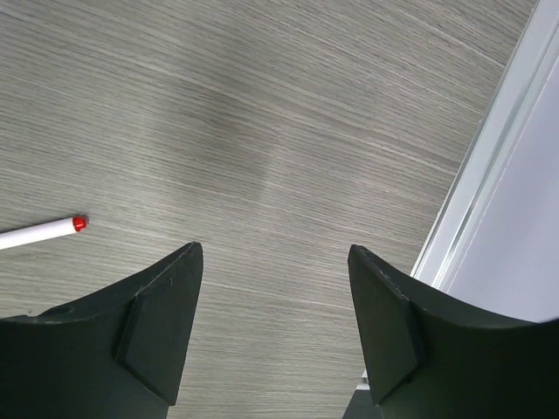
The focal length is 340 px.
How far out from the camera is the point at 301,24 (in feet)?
0.71

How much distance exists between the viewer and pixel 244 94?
0.726 ft

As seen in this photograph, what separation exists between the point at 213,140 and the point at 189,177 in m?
0.03

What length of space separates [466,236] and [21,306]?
14.81 inches

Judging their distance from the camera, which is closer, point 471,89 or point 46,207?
point 46,207

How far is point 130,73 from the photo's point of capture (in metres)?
0.20

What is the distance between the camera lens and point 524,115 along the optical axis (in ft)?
1.03

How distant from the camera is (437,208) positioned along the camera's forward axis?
29.1 centimetres

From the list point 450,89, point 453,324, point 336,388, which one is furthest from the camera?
point 336,388

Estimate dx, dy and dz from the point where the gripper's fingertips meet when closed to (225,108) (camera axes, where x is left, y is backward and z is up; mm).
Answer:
(33, -72, 83)

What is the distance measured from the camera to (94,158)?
0.21 metres

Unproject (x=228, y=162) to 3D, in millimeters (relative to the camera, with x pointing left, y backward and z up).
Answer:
(36, -232, 31)

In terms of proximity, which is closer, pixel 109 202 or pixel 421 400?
pixel 421 400

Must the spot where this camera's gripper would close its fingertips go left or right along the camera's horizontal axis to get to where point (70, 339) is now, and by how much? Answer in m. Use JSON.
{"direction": "left", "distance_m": 0.032}

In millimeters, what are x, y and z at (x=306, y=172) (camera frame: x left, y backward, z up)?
(-18, -249, 27)

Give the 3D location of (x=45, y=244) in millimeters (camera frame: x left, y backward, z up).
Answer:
(151, -217, -23)

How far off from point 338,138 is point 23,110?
0.20 meters

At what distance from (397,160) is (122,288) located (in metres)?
0.23

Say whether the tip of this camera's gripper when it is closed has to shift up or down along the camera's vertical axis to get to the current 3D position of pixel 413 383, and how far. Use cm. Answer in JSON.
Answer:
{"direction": "down", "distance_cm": 2.1}

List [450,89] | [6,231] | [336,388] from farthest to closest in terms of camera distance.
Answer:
[336,388] → [450,89] → [6,231]

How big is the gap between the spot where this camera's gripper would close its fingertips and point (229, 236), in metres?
0.10

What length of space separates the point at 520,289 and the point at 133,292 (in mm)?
344

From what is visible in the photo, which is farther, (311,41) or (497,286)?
(497,286)

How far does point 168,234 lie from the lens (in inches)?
9.31

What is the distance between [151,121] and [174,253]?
0.12 meters

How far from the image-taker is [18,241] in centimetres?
20.5

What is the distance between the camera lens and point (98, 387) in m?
0.07
